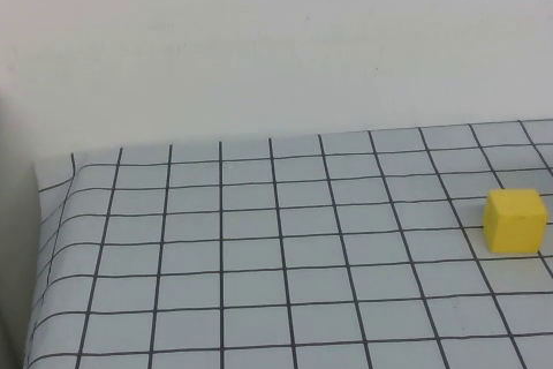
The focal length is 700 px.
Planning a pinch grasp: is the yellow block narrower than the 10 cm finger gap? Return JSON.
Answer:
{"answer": true}
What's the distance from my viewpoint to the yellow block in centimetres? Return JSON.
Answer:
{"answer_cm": 54.3}
